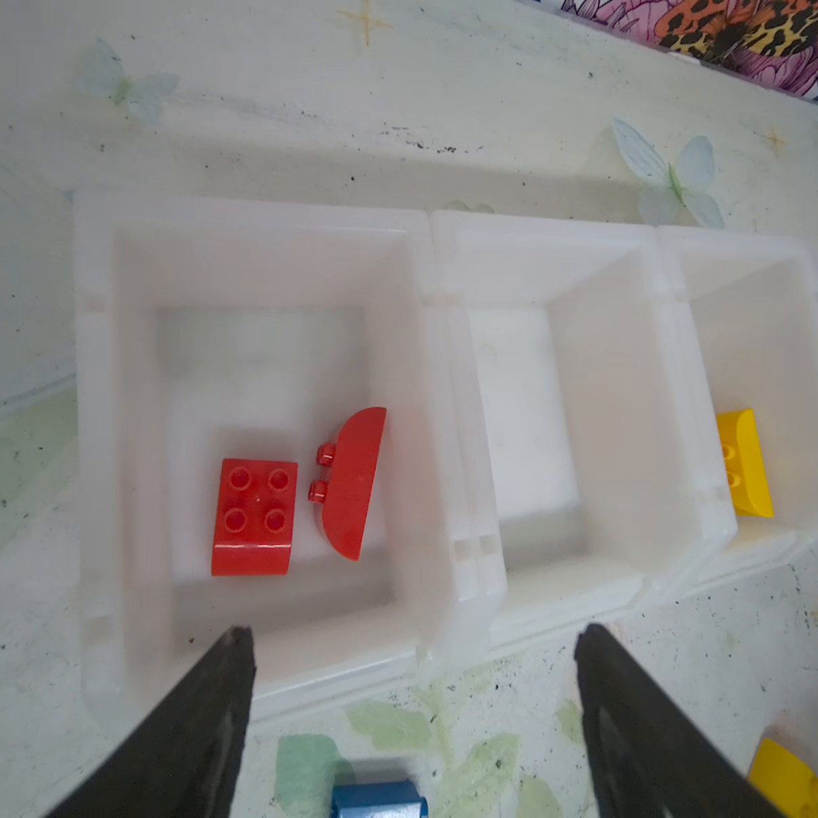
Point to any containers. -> column 544, row 225
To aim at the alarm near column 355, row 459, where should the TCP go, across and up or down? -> I'd need a view that shows the alarm, and this one doesn't.
